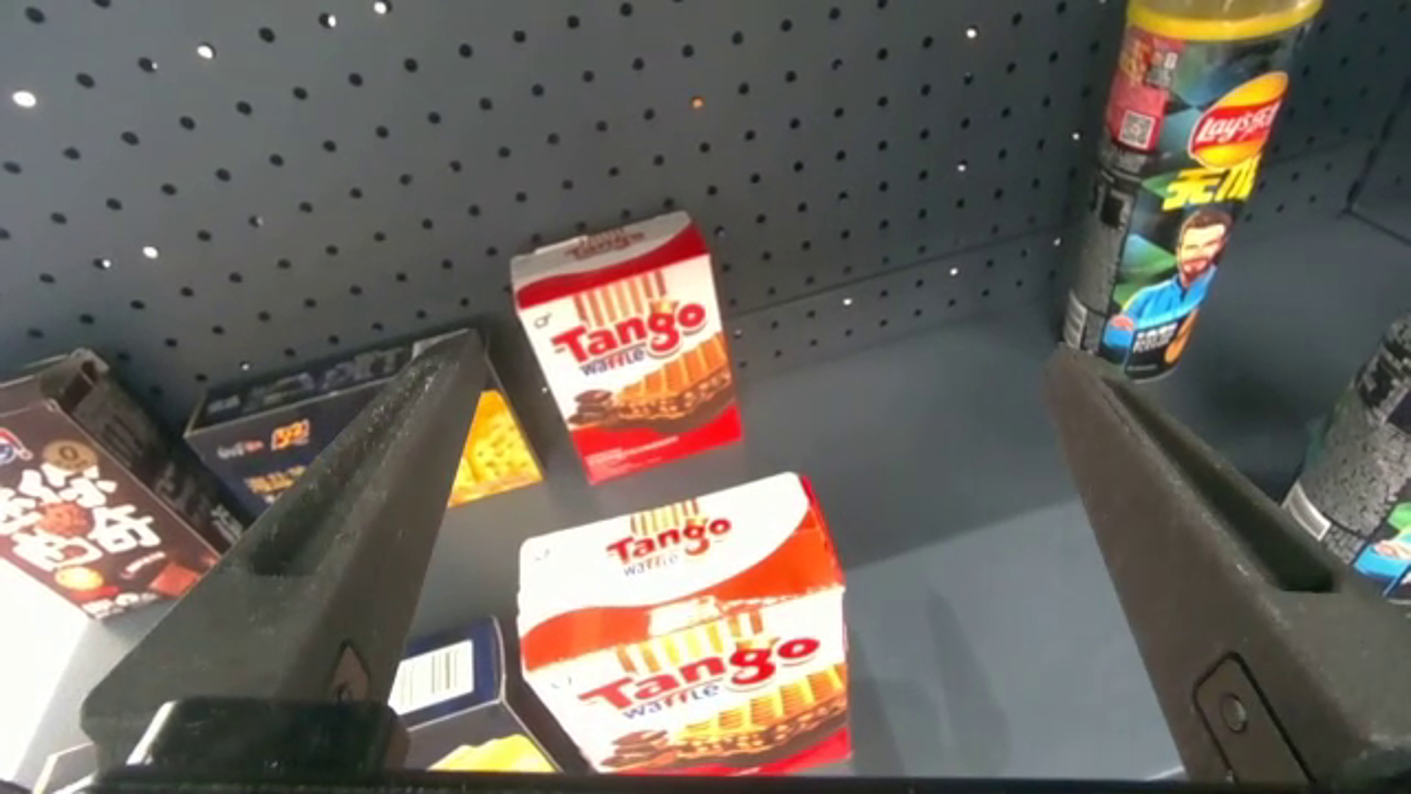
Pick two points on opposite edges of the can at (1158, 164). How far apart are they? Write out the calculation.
True size ≈ 7.5 cm
Edges: (1101, 144), (1246, 197)
Size in pixels = sqrt((1246 - 1101)^2 + (197 - 144)^2) = 154 px
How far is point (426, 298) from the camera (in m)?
0.40
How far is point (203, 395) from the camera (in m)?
0.40
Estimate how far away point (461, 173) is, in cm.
35.6
